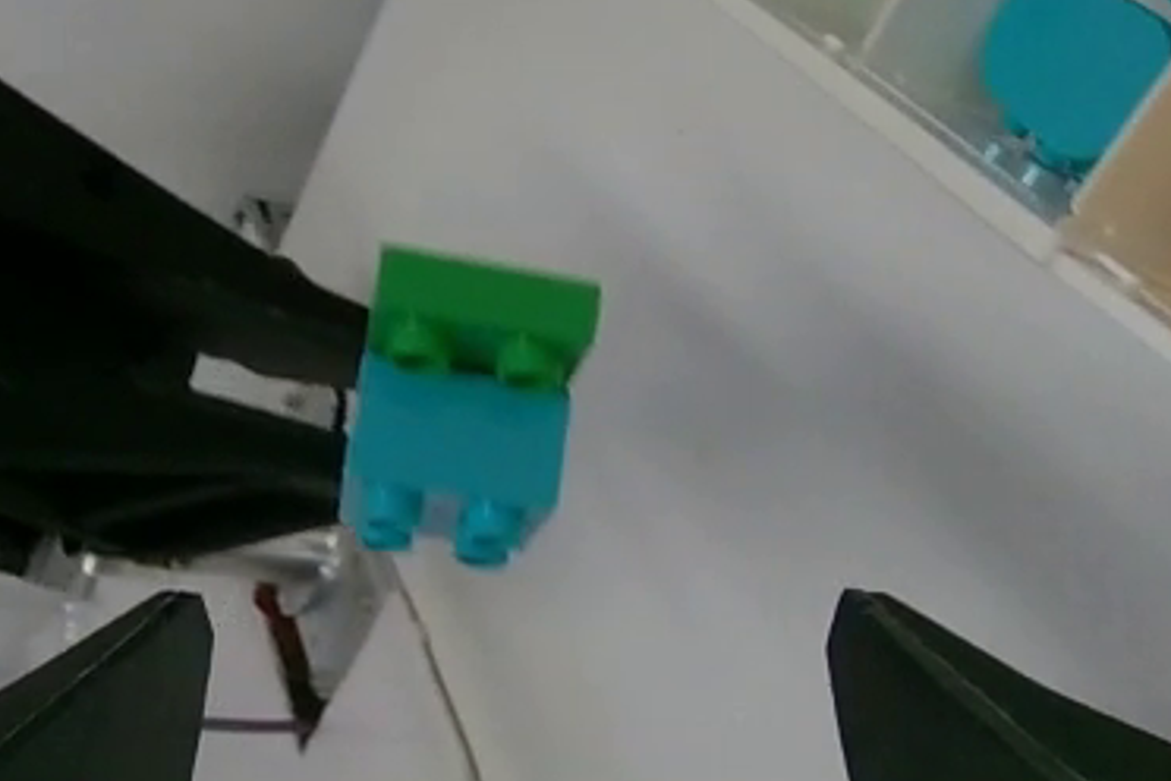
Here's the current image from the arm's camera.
the green brick at x=514, y=329 len: 3.1cm
depth at the green brick at x=514, y=329: 17.3cm
the cyan lego at x=451, y=455 depth value: 18.0cm
true width of the cyan lego at x=451, y=455: 3.1cm
